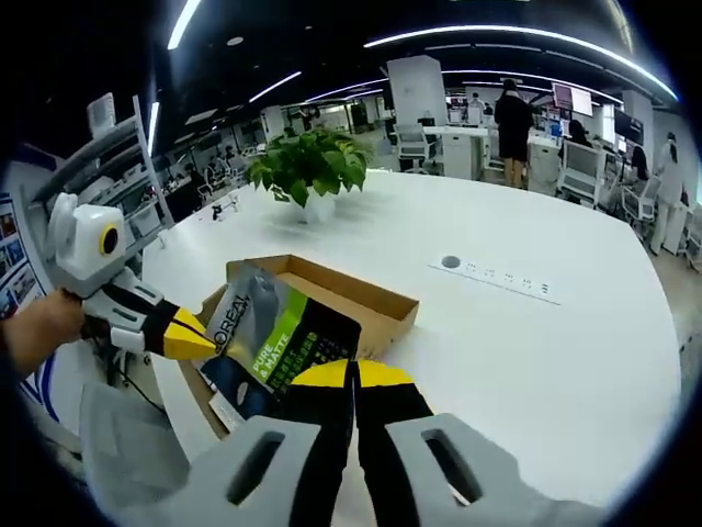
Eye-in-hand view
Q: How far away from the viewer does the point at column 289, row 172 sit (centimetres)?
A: That's 59.2 centimetres.
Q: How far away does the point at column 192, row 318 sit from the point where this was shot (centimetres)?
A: I'd say 17.2 centimetres.
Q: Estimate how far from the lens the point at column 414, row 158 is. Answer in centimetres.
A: Close to 304.3 centimetres.
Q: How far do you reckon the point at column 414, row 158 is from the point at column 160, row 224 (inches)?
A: It comes to 128.7 inches.
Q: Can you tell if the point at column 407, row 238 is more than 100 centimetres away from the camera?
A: no
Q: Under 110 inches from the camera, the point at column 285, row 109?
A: no
